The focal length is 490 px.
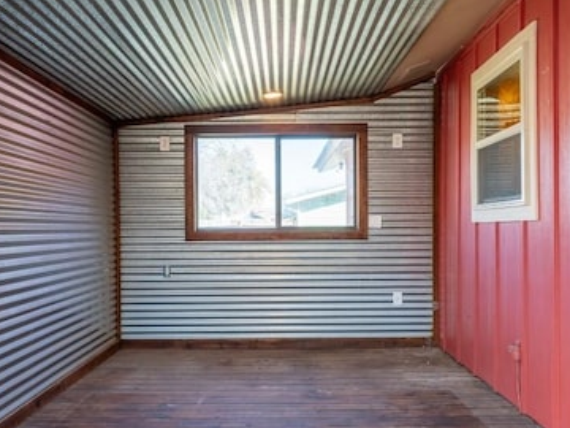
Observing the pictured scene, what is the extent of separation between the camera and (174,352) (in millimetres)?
4660

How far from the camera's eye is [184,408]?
3197mm

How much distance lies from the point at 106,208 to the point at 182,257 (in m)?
0.85

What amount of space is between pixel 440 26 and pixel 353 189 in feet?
6.26

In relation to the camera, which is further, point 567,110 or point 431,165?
point 431,165

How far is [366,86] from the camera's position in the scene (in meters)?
4.43

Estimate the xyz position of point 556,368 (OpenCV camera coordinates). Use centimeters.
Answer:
(147, 84, 263)

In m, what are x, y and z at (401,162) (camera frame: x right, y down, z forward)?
(1.13, -0.49, 4.81)

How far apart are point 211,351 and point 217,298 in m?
0.51

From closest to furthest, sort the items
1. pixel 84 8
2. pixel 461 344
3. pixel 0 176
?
pixel 84 8 → pixel 0 176 → pixel 461 344

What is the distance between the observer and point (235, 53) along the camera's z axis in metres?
3.31

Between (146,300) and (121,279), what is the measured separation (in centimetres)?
32

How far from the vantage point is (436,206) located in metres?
4.75

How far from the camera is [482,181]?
3650 mm

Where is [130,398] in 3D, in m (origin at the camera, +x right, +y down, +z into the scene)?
(-1.09, 1.30, 3.38)

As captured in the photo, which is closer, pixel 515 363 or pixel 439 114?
pixel 515 363

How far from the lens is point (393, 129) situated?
4819 mm

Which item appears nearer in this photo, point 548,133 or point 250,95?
point 548,133

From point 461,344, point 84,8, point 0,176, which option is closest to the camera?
point 84,8

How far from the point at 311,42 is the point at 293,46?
0.41 feet

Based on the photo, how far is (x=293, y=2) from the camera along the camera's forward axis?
2.64m

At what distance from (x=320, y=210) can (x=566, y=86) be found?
2665 mm

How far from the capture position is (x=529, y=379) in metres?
2.93
